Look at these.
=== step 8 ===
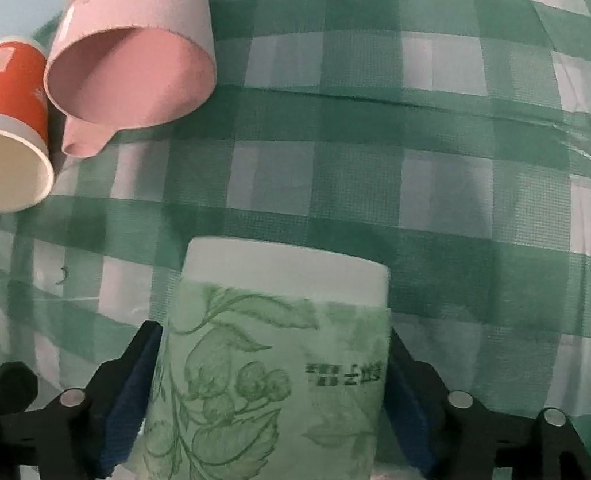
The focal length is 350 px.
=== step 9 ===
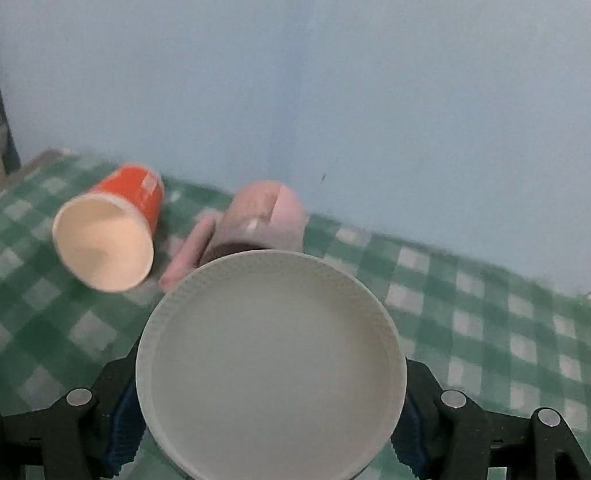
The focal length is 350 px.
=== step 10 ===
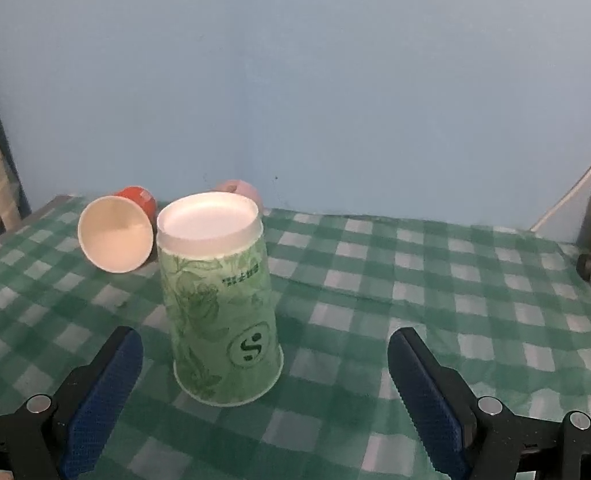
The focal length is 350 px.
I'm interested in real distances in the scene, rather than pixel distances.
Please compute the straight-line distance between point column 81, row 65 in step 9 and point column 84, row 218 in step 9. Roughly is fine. The direct distance between point column 81, row 65 in step 9 and point column 84, row 218 in step 9 works out to 25 cm.
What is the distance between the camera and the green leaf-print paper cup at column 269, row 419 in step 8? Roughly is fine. The depth at the green leaf-print paper cup at column 269, row 419 in step 8 is 7 cm.
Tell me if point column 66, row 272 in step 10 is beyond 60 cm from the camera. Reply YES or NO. NO.
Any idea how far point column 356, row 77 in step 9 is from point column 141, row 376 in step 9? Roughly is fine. Between point column 356, row 77 in step 9 and point column 141, row 376 in step 9, the distance is 30 cm.
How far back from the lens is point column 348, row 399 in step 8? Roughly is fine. Point column 348, row 399 in step 8 appears at a camera distance of 8 cm.
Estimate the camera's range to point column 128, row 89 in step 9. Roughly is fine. The z-distance from the camera to point column 128, row 89 in step 9 is 36 cm.
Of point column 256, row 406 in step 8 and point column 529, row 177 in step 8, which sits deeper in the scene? Of point column 256, row 406 in step 8 and point column 529, row 177 in step 8, the one sitting further away is point column 529, row 177 in step 8.
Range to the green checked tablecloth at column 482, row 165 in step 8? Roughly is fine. The green checked tablecloth at column 482, row 165 in step 8 has a depth from the camera of 12 cm.
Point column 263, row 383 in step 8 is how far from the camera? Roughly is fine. The camera is separated from point column 263, row 383 in step 8 by 7 cm.
